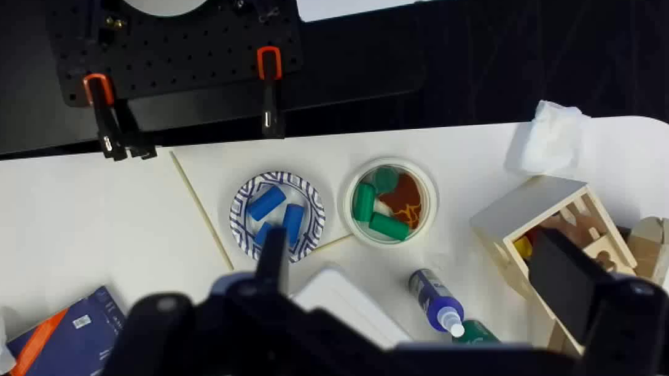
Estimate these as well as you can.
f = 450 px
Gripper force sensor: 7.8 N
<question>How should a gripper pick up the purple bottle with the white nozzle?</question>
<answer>Grip it gently around the body rather than by the nozzle, so it doesn't get squeezed or damaged.</answer>
<question>Which is farther from the spot the photo was taken from, the surface at (32, 331) or the surface at (543, 37)?</question>
<answer>The surface at (543, 37).</answer>
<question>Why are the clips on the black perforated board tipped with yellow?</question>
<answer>The tips on those black clips are actually orange-red, not yellow.</answer>
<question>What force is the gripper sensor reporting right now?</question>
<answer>The gripper force sensor reads 7.8 N.</answer>
<question>What's the camera depth reading for the thick blue book located at (71, 353)?</question>
<answer>0.707 meters.</answer>
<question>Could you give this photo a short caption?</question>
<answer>A robot's overhead view of a white table with small dishes, a bottle and a wooden box.</answer>
<question>Which lies at the greater depth: the surface at (491, 210) or the surface at (448, 308)?</question>
<answer>The surface at (491, 210).</answer>
